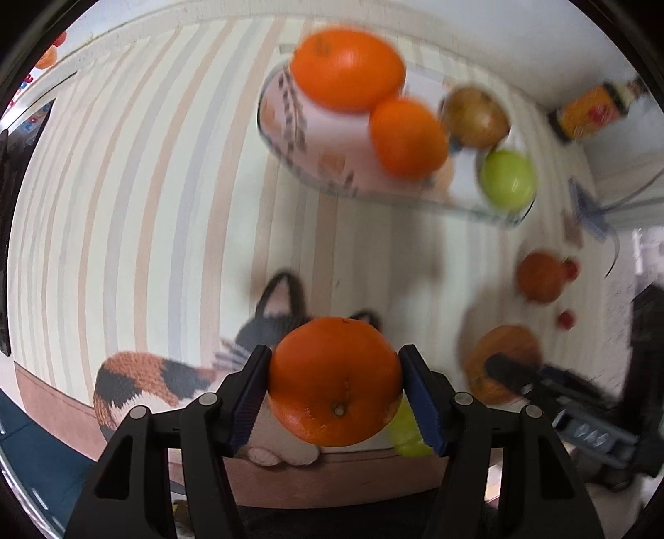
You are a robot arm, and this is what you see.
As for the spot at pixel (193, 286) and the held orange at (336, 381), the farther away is the spot at pixel (193, 286).
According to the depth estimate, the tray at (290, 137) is 17 cm from the camera.
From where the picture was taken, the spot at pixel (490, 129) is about 15 cm away.
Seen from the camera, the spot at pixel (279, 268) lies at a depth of 18 cm.
